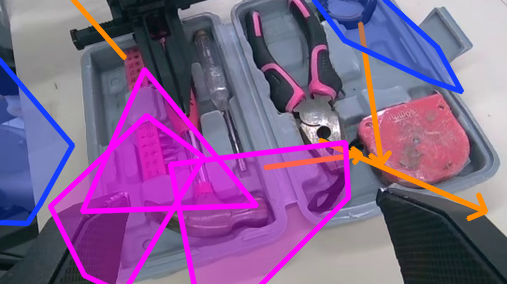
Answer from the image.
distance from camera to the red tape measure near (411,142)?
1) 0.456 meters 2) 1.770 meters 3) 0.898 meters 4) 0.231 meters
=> 4
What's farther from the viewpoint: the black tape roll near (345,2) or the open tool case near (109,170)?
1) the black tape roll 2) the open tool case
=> 1
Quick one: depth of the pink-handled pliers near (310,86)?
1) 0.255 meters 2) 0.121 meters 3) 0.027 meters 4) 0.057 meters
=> 1
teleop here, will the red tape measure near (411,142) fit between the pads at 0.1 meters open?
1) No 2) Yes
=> 2
